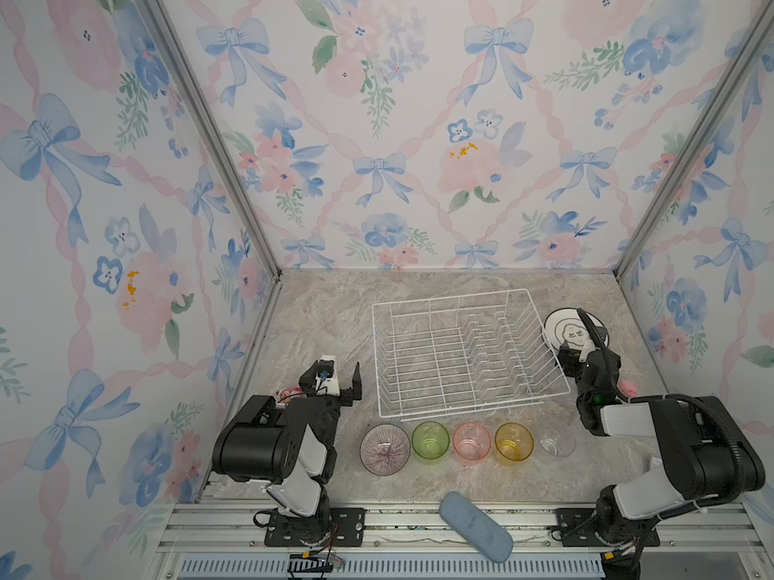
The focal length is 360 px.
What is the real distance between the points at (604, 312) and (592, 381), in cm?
45.6
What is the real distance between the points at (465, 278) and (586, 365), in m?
0.550
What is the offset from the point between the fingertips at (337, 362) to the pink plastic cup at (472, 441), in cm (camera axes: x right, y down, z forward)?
32.7, 18.5, -2.5
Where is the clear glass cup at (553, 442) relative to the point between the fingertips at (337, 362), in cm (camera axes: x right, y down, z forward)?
52.3, 18.9, -2.2
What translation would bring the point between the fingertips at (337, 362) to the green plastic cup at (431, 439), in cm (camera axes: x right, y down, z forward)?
22.9, 18.0, -2.5
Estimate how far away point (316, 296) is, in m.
1.162
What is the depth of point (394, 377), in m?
0.958
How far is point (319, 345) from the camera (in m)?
1.054
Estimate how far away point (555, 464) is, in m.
0.841
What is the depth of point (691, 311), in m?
0.944
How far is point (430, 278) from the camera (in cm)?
121.2
